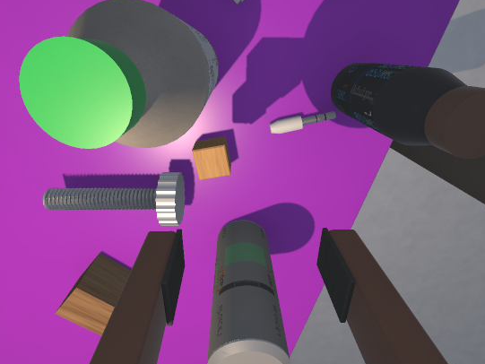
1. Depth estimate for the bolt seen at (125, 199), please.
9.1 in.
2. Depth estimate for the can seen at (245, 311), please.
7.2 in.
3. Depth estimate for the plug seen at (299, 122), please.
9.0 in.
4. Depth estimate for the bottle seen at (109, 85), please.
2.8 in.
5. Depth estimate for the cube seen at (211, 158), please.
8.8 in.
